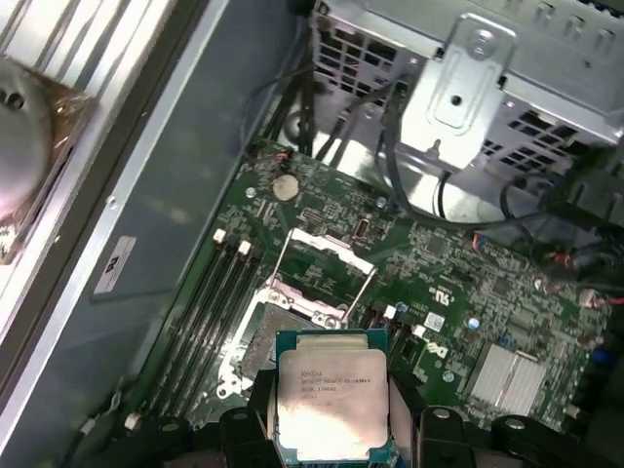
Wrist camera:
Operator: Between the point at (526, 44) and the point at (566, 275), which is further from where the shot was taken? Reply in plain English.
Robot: It would be the point at (566, 275).
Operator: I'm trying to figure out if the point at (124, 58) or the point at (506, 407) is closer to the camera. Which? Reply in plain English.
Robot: The point at (506, 407).
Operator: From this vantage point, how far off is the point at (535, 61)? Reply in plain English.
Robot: It's 222 mm away.
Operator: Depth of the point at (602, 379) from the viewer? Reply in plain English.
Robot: That's 282 mm.
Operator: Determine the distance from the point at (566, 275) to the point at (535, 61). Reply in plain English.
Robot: Straight line: 159 mm.
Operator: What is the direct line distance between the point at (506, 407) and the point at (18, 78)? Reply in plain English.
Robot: About 447 mm.
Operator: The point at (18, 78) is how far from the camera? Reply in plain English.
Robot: Looks like 299 mm.
